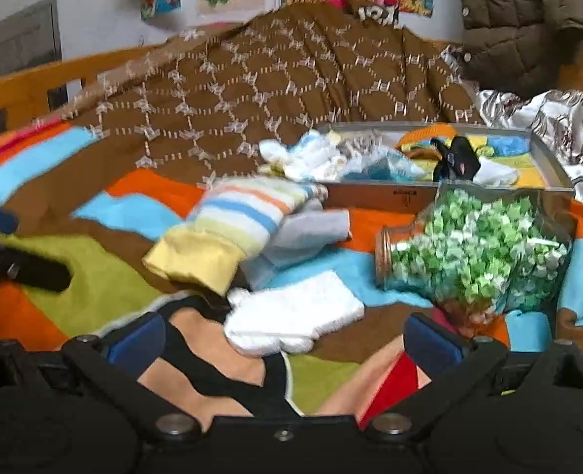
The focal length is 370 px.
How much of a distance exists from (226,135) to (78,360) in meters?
0.526

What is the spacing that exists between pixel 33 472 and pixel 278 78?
2.338 feet

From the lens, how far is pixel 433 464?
4.5 centimetres

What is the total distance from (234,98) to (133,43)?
899 mm

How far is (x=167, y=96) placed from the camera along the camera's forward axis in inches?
23.57

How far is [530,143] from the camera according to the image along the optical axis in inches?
18.58

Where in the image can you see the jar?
[475, 252]

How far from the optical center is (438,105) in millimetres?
591

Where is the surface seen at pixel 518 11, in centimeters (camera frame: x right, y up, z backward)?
(52.1, 53.1, -60.8)

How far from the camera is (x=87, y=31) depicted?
116.3 cm

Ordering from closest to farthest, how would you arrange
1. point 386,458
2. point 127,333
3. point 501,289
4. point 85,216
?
point 386,458
point 127,333
point 501,289
point 85,216

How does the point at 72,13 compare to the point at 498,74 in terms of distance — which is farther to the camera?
the point at 72,13

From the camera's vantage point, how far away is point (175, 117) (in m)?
0.568

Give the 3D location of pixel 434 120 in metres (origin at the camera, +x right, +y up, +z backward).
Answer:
(0.247, 0.203, -0.581)

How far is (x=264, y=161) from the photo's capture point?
1.701ft

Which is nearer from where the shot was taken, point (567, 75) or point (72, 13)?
point (567, 75)

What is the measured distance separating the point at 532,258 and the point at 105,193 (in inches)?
17.97

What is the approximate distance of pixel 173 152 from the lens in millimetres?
508
